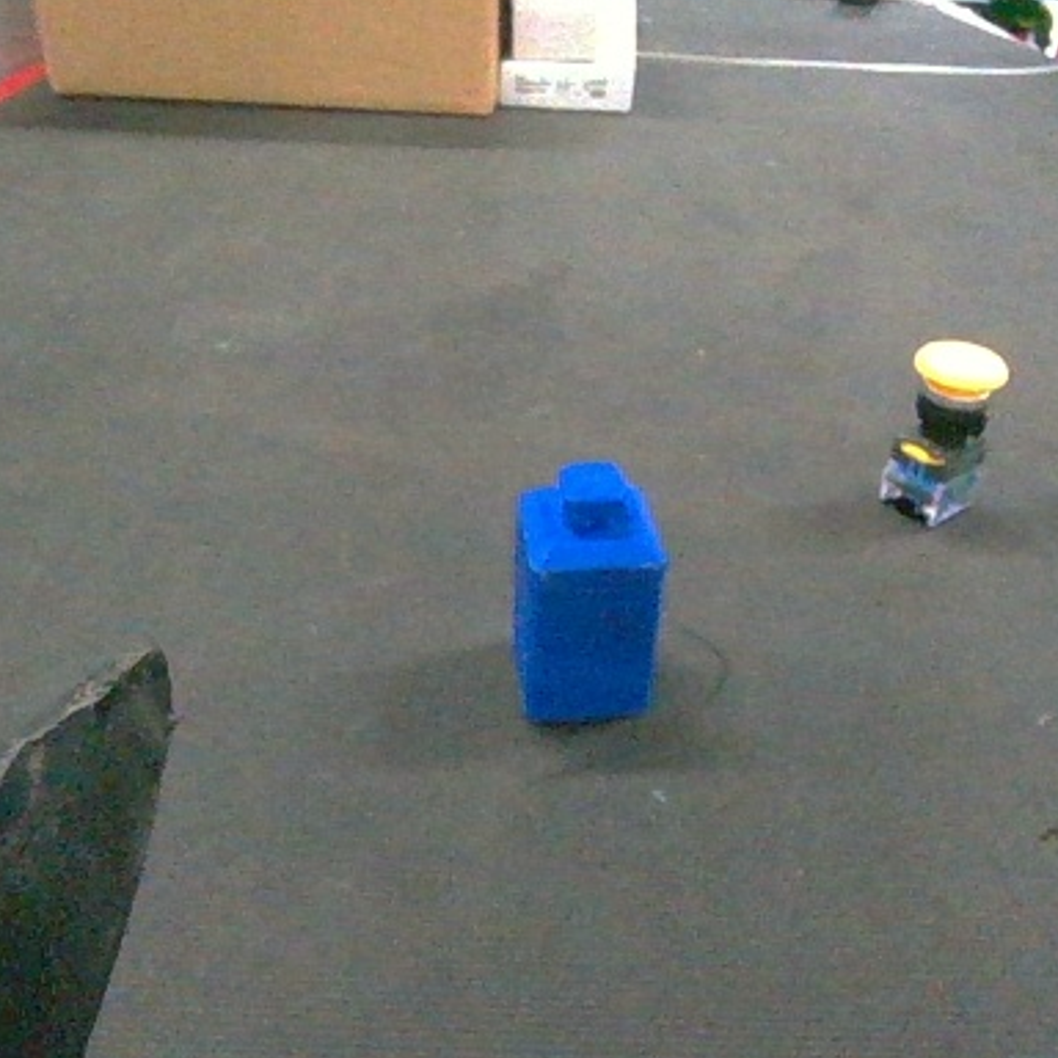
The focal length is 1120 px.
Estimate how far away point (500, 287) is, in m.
0.762
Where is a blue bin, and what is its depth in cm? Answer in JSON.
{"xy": [590, 577], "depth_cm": 36.8}
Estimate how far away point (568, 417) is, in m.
0.605
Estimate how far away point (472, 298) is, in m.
0.741
